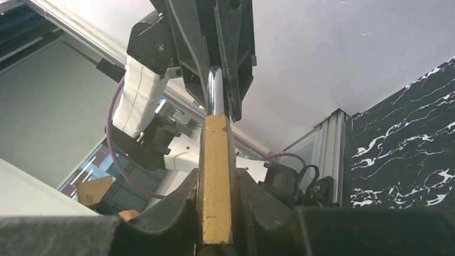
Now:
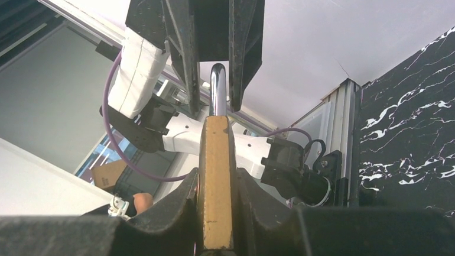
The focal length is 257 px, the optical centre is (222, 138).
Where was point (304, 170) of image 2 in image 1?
[298, 195]
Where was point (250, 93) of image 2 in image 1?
[245, 119]
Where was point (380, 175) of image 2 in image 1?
[371, 201]
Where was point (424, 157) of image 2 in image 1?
[411, 186]
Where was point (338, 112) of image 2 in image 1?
[330, 140]
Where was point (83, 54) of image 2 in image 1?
[77, 69]
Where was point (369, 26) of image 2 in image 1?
[359, 62]
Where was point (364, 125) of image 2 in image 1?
[354, 153]
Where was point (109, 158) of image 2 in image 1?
[93, 174]
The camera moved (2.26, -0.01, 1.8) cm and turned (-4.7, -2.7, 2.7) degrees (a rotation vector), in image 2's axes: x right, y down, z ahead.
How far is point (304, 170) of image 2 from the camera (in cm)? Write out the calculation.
Match in image 1: (298, 195)
Lens distortion: small
With the camera's turn undone = (298, 195) rotated by (4.7, 2.7, -2.7) degrees = (312, 170)
Disparity in x = 312 - 304 = 8 px, too small to triangulate
Estimated depth ≈ 46.7 cm
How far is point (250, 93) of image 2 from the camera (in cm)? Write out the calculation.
Match in image 1: (245, 119)
Lens distortion: small
With the camera's turn undone = (245, 119) rotated by (4.7, 2.7, -2.7) degrees = (256, 96)
Disparity in x = 256 - 250 = 6 px, too small to triangulate
Estimated depth ≈ 79.5 cm
